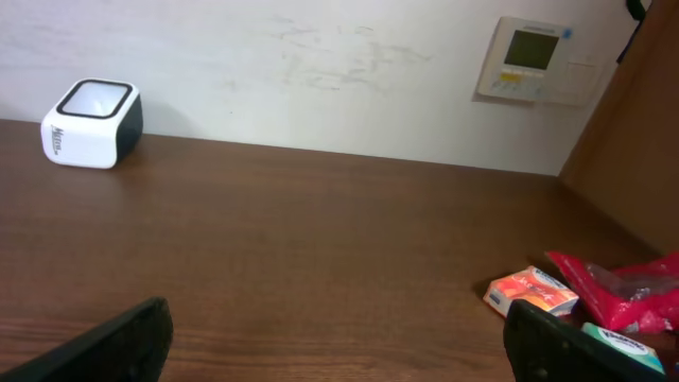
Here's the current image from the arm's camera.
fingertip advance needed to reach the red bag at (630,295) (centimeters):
19.4
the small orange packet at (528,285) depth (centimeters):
35.1
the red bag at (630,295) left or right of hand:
right
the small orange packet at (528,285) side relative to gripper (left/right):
right
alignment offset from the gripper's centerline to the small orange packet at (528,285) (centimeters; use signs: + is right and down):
[19.6, 16.4]
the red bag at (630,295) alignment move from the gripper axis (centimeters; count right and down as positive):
[29.0, 16.4]
